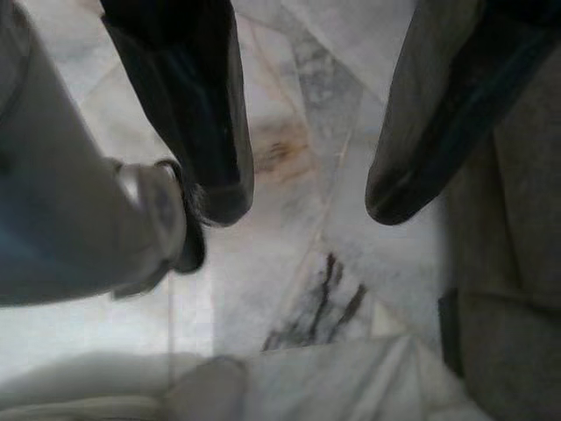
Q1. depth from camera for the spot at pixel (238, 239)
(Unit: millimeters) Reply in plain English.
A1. The distance from the camera to the spot at pixel (238, 239) is 602 mm.

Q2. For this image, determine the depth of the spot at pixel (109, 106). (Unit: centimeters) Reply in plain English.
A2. Relative to the camera, the spot at pixel (109, 106) sits at a depth of 58.5 cm.

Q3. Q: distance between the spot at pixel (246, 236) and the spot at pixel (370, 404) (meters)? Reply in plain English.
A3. As the crow flies, the spot at pixel (246, 236) to the spot at pixel (370, 404) is 0.378 m.

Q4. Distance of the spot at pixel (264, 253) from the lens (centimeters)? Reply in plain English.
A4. The range from the camera to the spot at pixel (264, 253) is 60.7 cm.

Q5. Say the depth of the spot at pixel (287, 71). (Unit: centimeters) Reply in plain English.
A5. Relative to the camera, the spot at pixel (287, 71) sits at a depth of 65.2 cm.

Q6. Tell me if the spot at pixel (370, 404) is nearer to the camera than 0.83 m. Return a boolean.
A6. true

